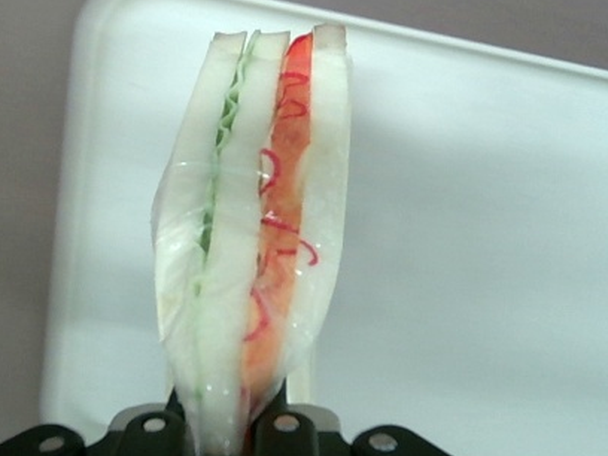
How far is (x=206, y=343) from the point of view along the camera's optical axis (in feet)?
0.441

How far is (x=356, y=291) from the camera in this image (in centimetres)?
31.1

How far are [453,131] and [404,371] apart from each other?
0.136 meters

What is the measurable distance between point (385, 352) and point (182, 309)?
0.206 metres

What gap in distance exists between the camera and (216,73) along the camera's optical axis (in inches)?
7.04

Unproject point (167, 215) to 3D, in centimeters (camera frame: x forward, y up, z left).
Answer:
(14.7, 0.3, 3.5)

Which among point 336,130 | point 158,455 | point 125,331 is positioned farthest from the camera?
point 125,331

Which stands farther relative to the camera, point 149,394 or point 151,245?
point 149,394

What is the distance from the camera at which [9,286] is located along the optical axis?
0.308 metres

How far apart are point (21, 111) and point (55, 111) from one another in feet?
0.056

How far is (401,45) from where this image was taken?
0.269m

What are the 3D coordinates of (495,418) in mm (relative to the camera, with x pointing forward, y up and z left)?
(339, -108, -108)

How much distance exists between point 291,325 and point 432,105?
17.5 cm

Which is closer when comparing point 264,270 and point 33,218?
point 264,270

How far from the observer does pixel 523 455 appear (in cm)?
34.8

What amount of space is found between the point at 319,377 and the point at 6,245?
184mm

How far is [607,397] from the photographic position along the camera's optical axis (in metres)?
0.335

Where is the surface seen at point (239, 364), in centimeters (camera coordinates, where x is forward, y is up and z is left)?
(13.3, -3.1, 1.5)

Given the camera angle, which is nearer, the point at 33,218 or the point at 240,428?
the point at 240,428

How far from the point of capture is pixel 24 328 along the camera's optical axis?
0.317 m

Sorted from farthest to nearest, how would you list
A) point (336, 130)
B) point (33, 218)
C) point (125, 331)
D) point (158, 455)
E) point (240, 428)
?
point (125, 331) > point (33, 218) > point (336, 130) > point (240, 428) > point (158, 455)

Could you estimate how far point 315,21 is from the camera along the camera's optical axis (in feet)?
0.867
